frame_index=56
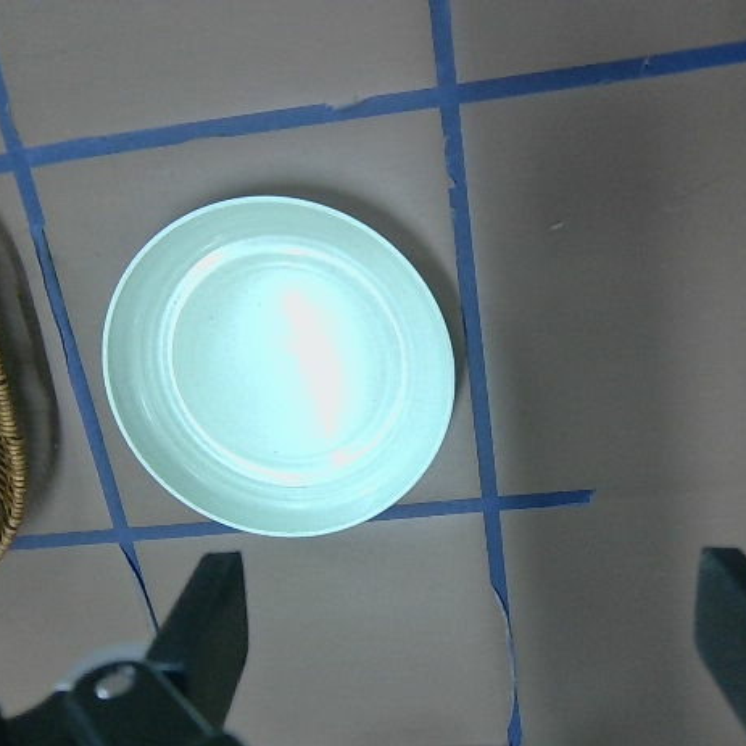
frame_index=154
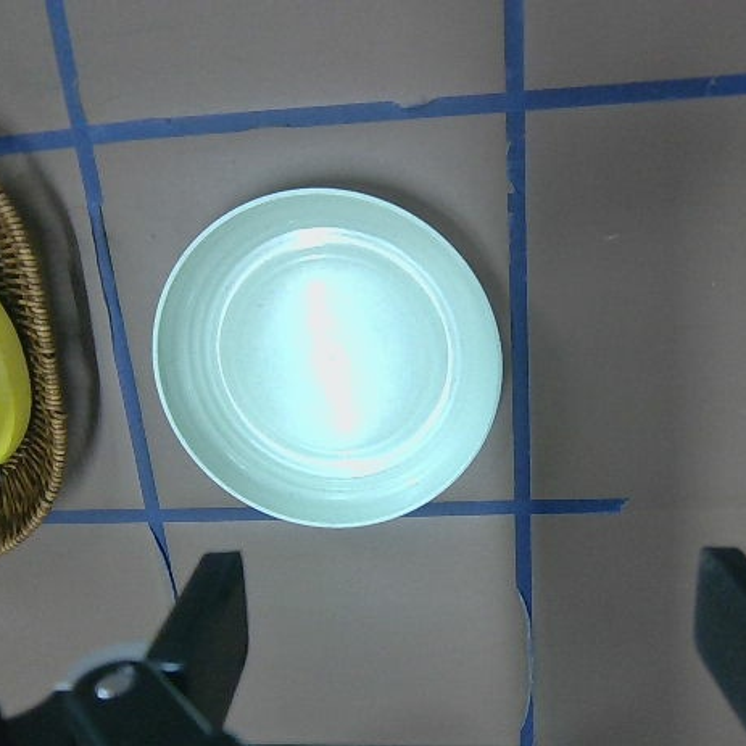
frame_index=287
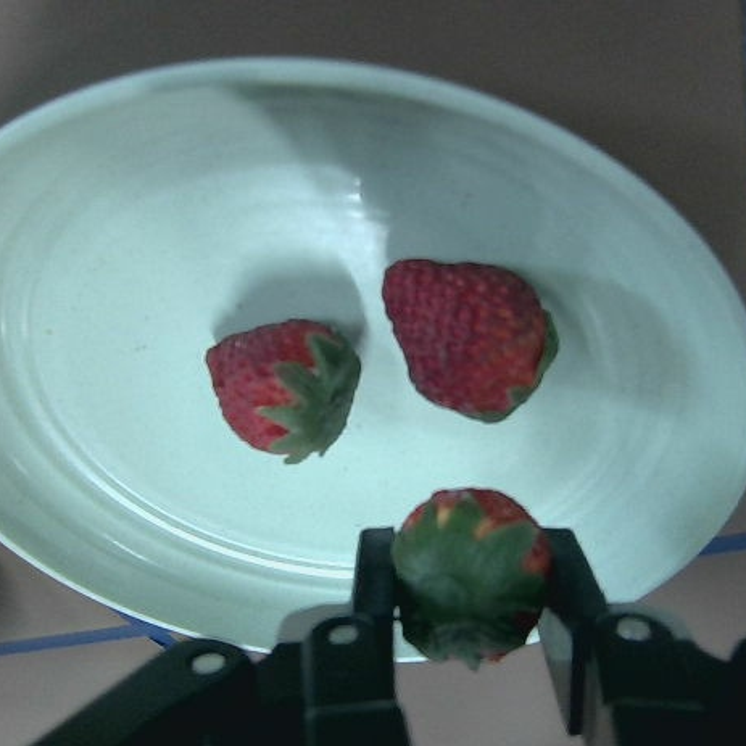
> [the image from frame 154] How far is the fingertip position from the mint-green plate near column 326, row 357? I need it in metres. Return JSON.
{"value_m": 0.290}
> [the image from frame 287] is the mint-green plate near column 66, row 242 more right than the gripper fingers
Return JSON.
{"value": false}
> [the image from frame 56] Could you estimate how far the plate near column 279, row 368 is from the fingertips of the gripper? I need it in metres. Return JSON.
{"value_m": 0.292}
